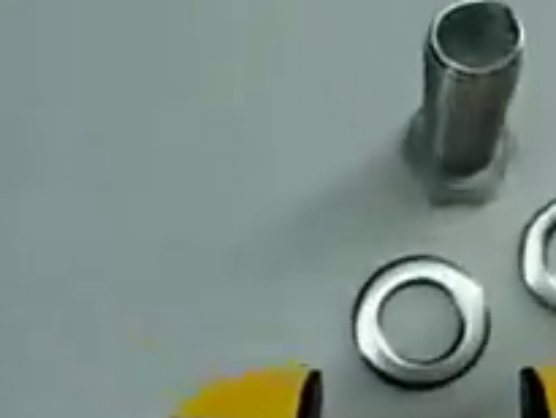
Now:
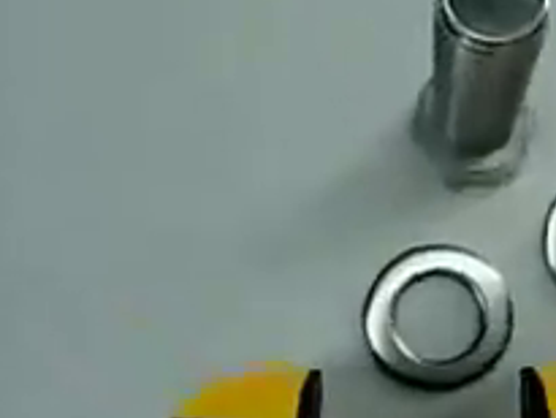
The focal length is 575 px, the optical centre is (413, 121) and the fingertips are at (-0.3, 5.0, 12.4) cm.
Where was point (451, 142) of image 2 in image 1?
[438, 162]
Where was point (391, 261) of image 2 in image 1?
[378, 271]
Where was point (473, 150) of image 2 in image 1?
[456, 171]
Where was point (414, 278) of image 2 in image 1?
[398, 286]
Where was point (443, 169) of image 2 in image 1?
[428, 187]
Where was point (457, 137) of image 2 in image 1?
[443, 157]
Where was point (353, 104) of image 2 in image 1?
[346, 125]
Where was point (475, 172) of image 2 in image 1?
[458, 191]
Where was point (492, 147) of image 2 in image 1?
[474, 169]
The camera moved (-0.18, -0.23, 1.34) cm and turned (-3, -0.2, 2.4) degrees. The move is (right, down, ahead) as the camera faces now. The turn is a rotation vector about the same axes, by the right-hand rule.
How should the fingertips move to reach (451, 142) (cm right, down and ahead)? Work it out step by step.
Match in image 1: (438, 162)
Lens distortion: small
Corrected for the turn = (438, 162) rotated by (3, 0.2, -2.4) degrees = (441, 131)
Parallax in y = 131 - 142 = -11 px
Pixels from centre = 131 - 121 = 10 px
Depth = (focal length · move down - pixels from centre · move ahead) / parallax = (575 · (-0.23) - 10 · 1.34) / (-11) = (-132.25 - 13.4) / (-11) = -145.65 / (-11) = 13.2 cm
Right of the camera = (x - centre x) · depth / focal length = (451 - 413) · 13.2 / 575 = 0.9 cm
Down from the camera = (y - centre y) · depth / focal length = (142 - 121) · 13.2 / 575 = 0.5 cm
From the fingertips = (right, down, depth) - fingertips = (0.9, 0.5, 13.2) - (-0.3, 5.0, 12.4) = (1.2, -4.5, 0.8) cm
Would the fingertips close on that exact spot? no
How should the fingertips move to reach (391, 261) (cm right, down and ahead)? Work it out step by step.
Match in image 1: (378, 271)
Lens distortion: small
Corrected for the turn = (378, 271) rotated by (3, 0.2, -2.4) degrees = (386, 241)
Parallax in y = 241 - 261 = -20 px
Pixels from centre = 241 - 121 = 120 px
Depth = (focal length · move down - pixels from centre · move ahead) / parallax = (575 · (-0.23) - 120 · 1.34) / (-20) = (-132.25 - 160.8) / (-20) = -293.05 / (-20) = 14.7 cm
Right of the camera = (x - centre x) · depth / focal length = (391 - 413) · 14.7 / 575 = -0.6 cm
Down from the camera = (y - centre y) · depth / focal length = (261 - 121) · 14.7 / 575 = 3.6 cm
From the fingertips = (right, down, depth) - fingertips = (-0.6, 3.6, 14.7) - (-0.3, 5.0, 12.4) = (-0.3, -1.4, 2.3) cm
Would the fingertips close on that exact spot? no
